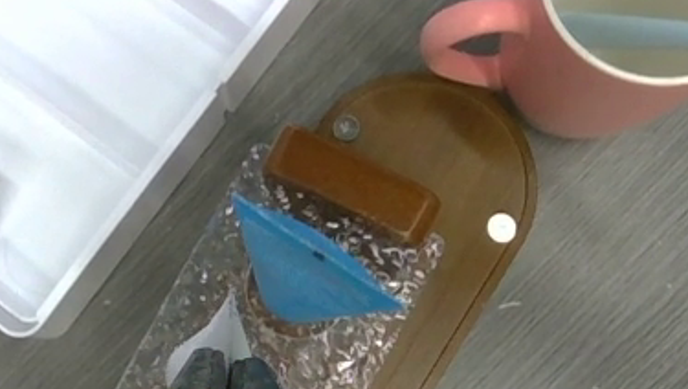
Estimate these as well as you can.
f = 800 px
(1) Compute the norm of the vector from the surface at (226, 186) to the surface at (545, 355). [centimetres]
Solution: Just about 16.3 cm.
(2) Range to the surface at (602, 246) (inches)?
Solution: The depth is 14.7 in.
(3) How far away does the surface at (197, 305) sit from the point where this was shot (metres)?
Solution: Depth: 0.266 m.
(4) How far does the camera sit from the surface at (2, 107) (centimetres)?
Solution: Estimated at 37.0 cm.
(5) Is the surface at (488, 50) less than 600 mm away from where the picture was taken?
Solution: yes
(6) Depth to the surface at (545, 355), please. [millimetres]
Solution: Roughly 362 mm from the viewpoint.
